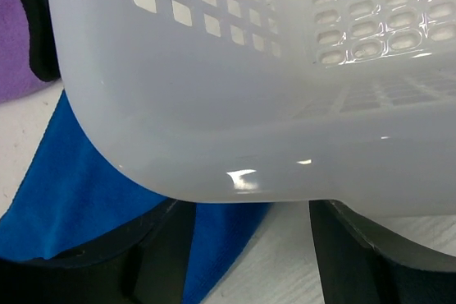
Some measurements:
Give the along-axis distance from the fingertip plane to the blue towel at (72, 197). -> 3.1cm
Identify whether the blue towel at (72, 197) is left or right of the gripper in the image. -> left
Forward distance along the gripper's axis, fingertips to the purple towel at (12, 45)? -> 11.5cm
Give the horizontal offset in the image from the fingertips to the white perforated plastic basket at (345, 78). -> 4.3cm to the right
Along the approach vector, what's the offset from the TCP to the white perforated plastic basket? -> 4.0cm
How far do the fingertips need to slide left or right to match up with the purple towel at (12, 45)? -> 16.4cm to the left
